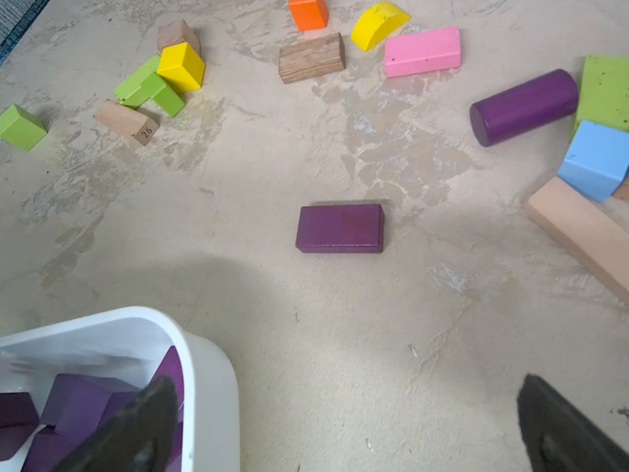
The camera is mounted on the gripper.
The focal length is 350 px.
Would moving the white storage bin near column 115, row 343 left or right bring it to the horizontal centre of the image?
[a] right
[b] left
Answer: a
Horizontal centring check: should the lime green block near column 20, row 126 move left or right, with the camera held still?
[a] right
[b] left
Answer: a
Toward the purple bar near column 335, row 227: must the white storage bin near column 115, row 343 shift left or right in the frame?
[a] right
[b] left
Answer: a
